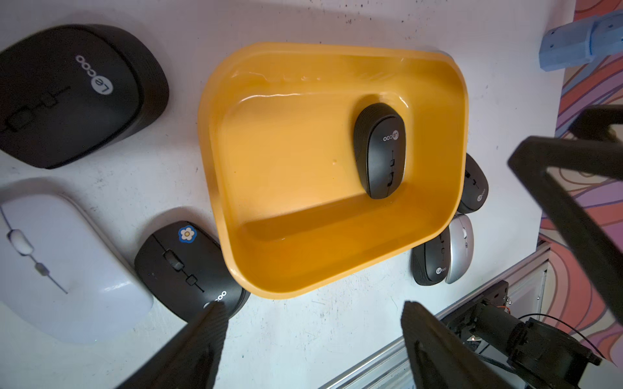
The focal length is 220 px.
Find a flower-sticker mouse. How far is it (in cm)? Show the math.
Position in the image: (188, 262)
Edges: (151, 234), (232, 315)
Size in pixels = √((232 - 151)² + (315 - 234)²) = 115 px
Physical size ≈ 8.9 cm
Distance = focal length · physical size / size in pixels = 220 · 8.9 / 115 = 17.0 cm
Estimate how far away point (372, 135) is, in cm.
21.6
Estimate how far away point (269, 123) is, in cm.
19.7
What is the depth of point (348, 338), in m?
0.293
